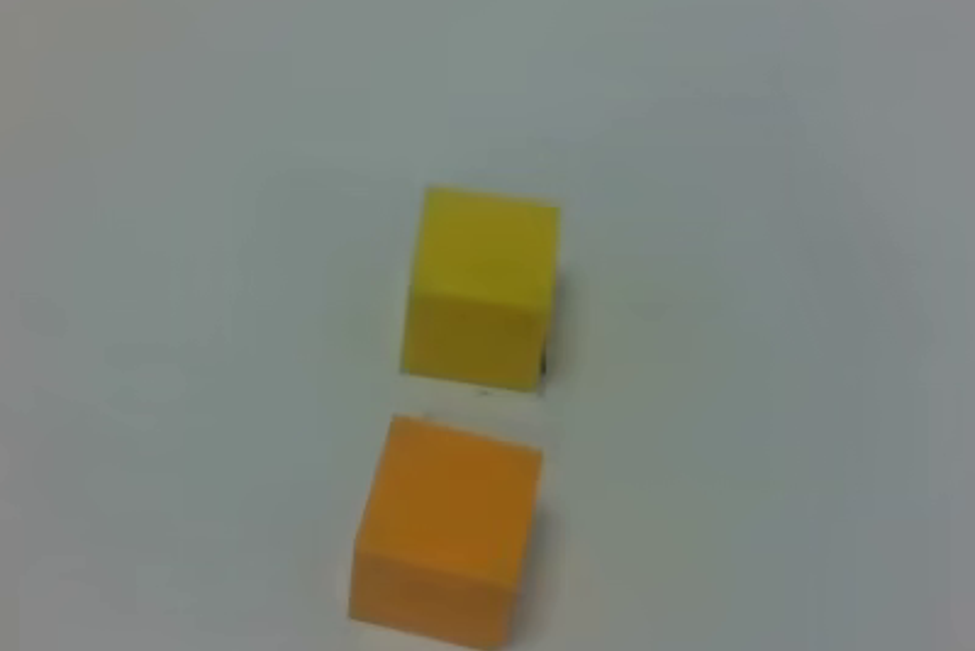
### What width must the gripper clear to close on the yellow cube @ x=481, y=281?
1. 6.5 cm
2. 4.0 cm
2. 4.0 cm

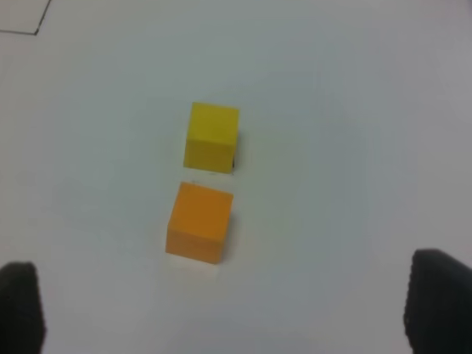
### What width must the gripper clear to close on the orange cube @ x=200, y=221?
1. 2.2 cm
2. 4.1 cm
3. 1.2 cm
2. 4.1 cm

